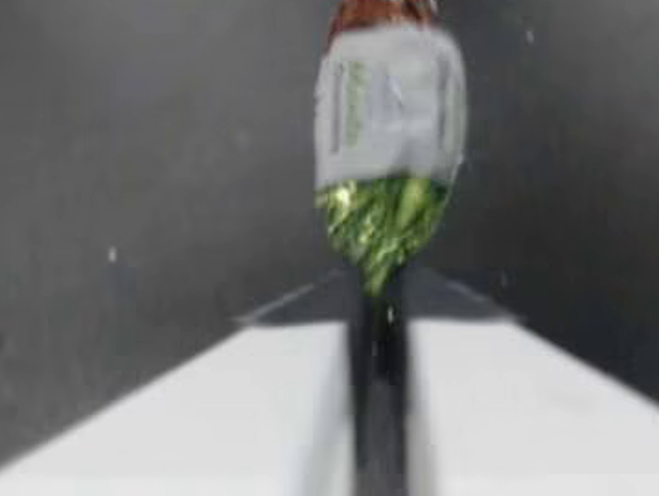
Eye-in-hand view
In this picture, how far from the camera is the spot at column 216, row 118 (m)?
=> 0.449 metres
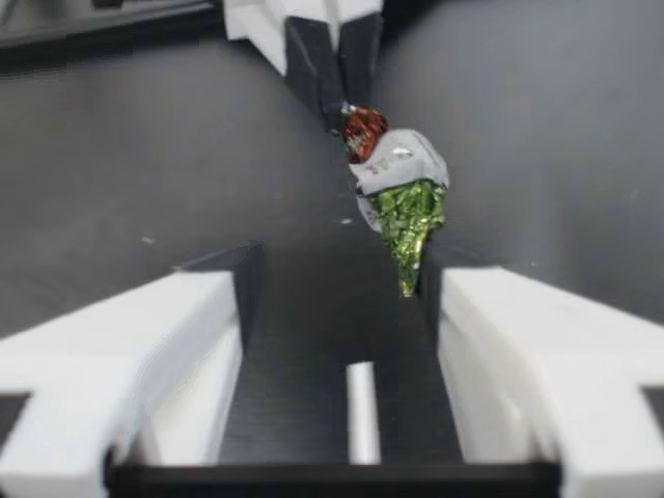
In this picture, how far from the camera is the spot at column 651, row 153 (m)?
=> 0.427 metres
